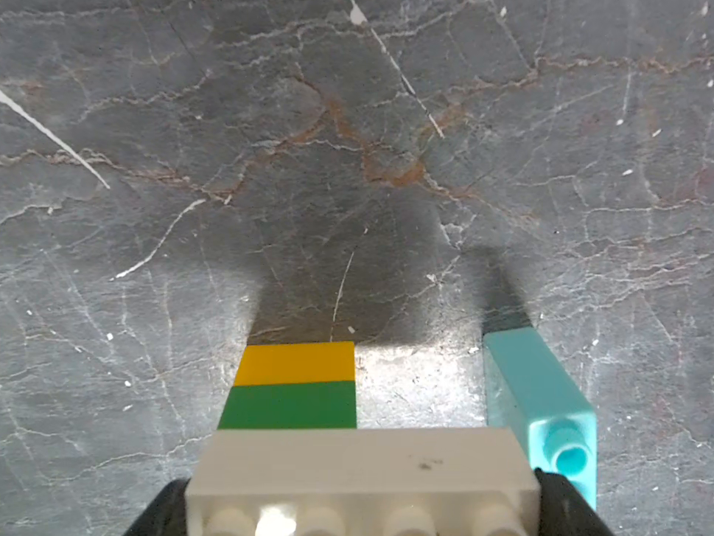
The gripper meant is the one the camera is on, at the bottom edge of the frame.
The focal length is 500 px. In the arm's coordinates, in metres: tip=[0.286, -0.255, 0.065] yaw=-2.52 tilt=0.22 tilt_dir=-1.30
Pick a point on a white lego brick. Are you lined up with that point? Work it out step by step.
White lego brick: pixel (300, 501)
Where the gripper would land: (365, 512)
Gap right in the image ≈ -0.012 m
Gap up in the image ≈ 0.010 m
Image right, in the arm's axes = (cos(yaw), sin(yaw)) = (cos(-2.52), sin(-2.52)) = (-0.813, -0.582)
Image up, in the arm's axes = (-sin(yaw), cos(yaw)) = (0.582, -0.813)
Move = gap right · image right + gap up · image up = -0.012 · (-0.813, -0.582) + 0.010 · (0.582, -0.813) = (0.016, -0.001) m
Target = tip + move = (0.286, -0.255) + (0.016, -0.001) = (0.302, -0.256) m
Length of the move = √(0.016² + (-0.001)²) = 0.016 m
Lined up (within 0.02 m)? 0.016 < 0.02, so yes
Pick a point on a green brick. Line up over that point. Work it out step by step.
Green brick: pixel (285, 406)
Where the gripper would land: (365, 512)
Gap right in the image ≈ -0.017 m
Gap up in the image ≈ 0.006 m
Image right, in the arm's axes = (cos(yaw), sin(yaw)) = (cos(-2.52), sin(-2.52)) = (-0.813, -0.582)
Image up, in the arm's axes = (-sin(yaw), cos(yaw)) = (0.582, -0.813)
Move = gap right · image right + gap up · image up = -0.017 · (-0.813, -0.582) + 0.006 · (0.582, -0.813) = (0.017, 0.005) m
Target = tip + move = (0.286, -0.255) + (0.017, 0.005) = (0.303, -0.250) m
Length of the move = √(0.017² + 0.005²) = 0.018 m
Lined up already (within 0.02 m)? 0.018 < 0.02, so yes
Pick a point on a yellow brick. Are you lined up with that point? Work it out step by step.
Yellow brick: pixel (285, 363)
Where the gripper would land: (365, 512)
Gap right in the image ≈ -0.018 m
Gap up in the image ≈ 0.007 m
Image right, in the arm's axes = (cos(yaw), sin(yaw)) = (cos(-2.52), sin(-2.52)) = (-0.813, -0.582)
Image up, in the arm's axes = (-sin(yaw), cos(yaw)) = (0.582, -0.813)
Move = gap right · image right + gap up · image up = -0.018 · (-0.813, -0.582) + 0.007 · (0.582, -0.813) = (0.019, 0.005) m
Target = tip + move = (0.286, -0.255) + (0.019, 0.005) = (0.305, -0.250) m
Length of the move = √(0.019² + 0.005²) = 0.01965 m
Lined up (within 0.02 m)? 0.01965 < 0.02, so yes
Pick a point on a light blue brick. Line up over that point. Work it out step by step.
Light blue brick: pixel (536, 397)
Where the gripper would land: (365, 512)
Gap right in the image ≈ 0.042 m
Gap up in the image ≈ 0.008 m
Image right, in the arm's axes = (cos(yaw), sin(yaw)) = (cos(-2.52), sin(-2.52)) = (-0.813, -0.582)
Image up, in the arm's axes = (-sin(yaw), cos(yaw)) = (0.582, -0.813)
Move = gap right · image right + gap up · image up = 0.042 · (-0.813, -0.582) + 0.008 · (0.582, -0.813) = (-0.029, -0.031) m
Target = tip + move = (0.286, -0.255) + (-0.029, -0.031) = (0.257, -0.286) m
Length of the move = √((-0.029)² + (-0.031)²) = 0.042 m
Lined up already (within 0.02 m)? 0.042 ≥ 0.02, so no
